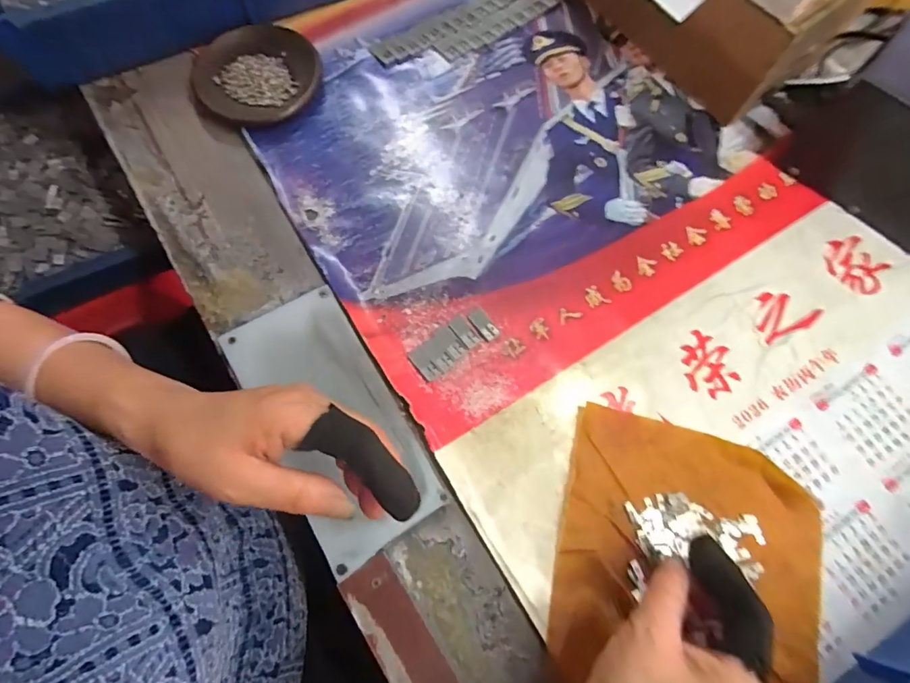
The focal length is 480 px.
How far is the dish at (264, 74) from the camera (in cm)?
44.7
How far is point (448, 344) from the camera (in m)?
0.380
